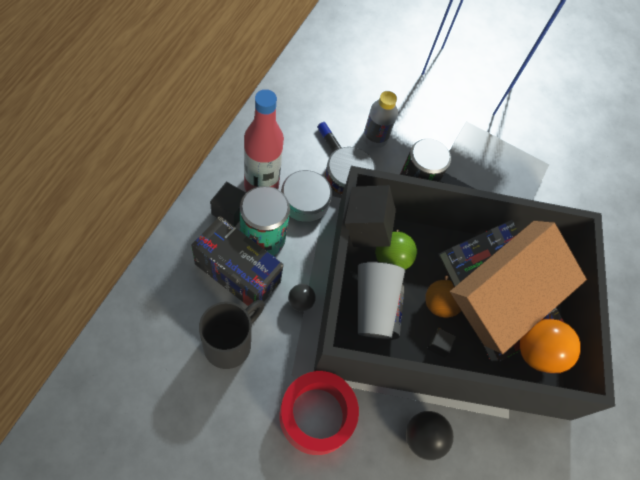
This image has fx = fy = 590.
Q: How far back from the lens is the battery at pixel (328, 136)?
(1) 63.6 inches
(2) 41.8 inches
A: (2) 41.8 inches
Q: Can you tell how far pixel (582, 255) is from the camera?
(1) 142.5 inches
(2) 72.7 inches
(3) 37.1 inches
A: (3) 37.1 inches
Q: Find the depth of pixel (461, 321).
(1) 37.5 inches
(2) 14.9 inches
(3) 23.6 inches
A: (1) 37.5 inches
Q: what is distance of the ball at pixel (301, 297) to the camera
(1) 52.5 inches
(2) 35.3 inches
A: (2) 35.3 inches
